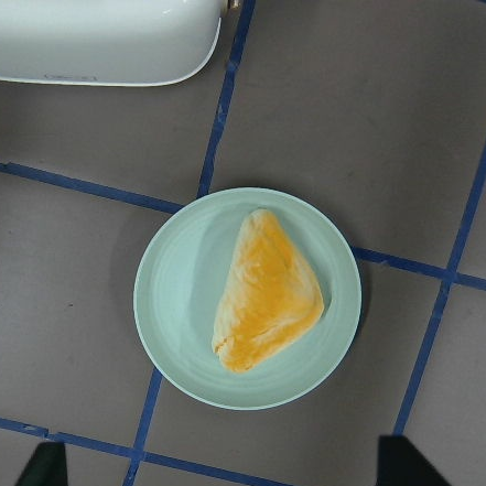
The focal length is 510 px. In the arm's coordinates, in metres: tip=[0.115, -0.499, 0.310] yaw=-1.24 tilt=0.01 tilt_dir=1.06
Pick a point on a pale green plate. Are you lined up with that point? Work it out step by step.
Pale green plate: at (180, 298)
Where the gripper would land: (198, 300)
Offset right in the image ≈ -0.017 m
Offset up in the image ≈ 0.003 m
Image right, in the arm's axes = (cos(yaw), sin(yaw)) = (cos(-1.24), sin(-1.24)) = (0.325, -0.946)
Image up, in the arm's axes = (-sin(yaw), cos(yaw)) = (0.946, 0.325)
Move = offset right · image right + offset up · image up = -0.017 · (0.325, -0.946) + 0.003 · (0.946, 0.325) = (-0.003, 0.017) m
Target = tip + move = (0.115, -0.499) + (-0.003, 0.017) = (0.112, -0.482) m
Length of the move = √((-0.003)² + 0.017²) = 0.017 m
Lined up (within 0.02 m)? 0.017 < 0.02, so yes
